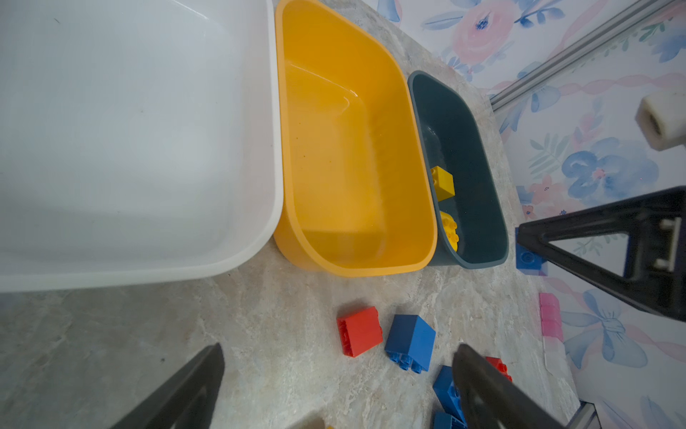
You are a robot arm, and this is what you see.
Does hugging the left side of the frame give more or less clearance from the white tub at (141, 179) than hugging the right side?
less
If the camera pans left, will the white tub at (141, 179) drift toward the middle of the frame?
yes
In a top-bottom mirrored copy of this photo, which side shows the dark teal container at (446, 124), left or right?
right
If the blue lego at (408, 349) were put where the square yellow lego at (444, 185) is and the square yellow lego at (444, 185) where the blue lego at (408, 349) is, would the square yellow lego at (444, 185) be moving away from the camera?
no
